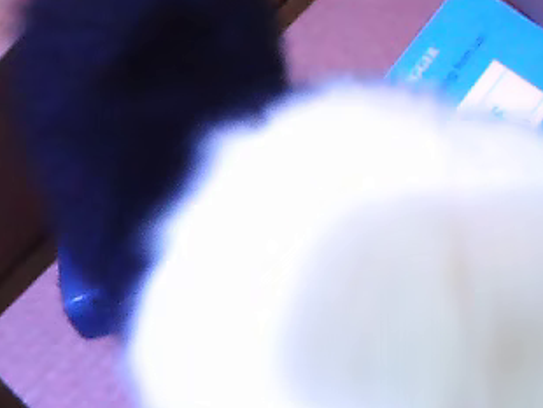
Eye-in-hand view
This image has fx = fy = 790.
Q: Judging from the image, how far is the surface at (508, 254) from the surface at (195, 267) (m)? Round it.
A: 0.04 metres
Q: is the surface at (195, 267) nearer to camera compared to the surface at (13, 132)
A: yes
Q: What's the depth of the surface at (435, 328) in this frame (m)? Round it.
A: 0.08 metres
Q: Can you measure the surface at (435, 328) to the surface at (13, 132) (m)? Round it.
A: 0.14 metres
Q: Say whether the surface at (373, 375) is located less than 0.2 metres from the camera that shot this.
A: yes
